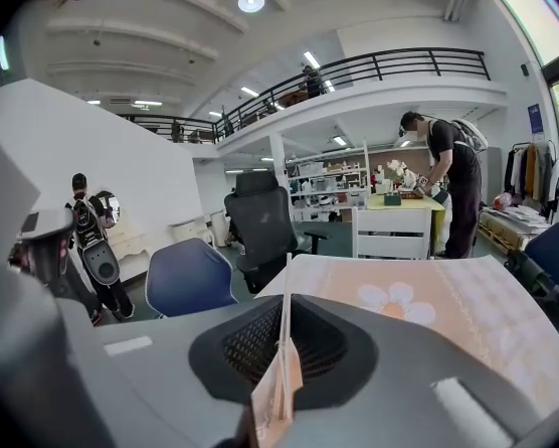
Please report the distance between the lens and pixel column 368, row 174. Approximately 2.68 m.
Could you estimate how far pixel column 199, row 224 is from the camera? Approximately 2.89 m.
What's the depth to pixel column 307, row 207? Approximately 3.88 m.
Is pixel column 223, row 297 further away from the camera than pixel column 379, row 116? No.
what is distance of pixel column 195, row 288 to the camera Approximately 0.71 m.
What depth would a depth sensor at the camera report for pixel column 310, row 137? Approximately 4.62 m.
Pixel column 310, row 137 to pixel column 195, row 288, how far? Approximately 5.31 m.
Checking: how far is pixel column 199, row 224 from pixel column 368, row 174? Approximately 3.58 m.
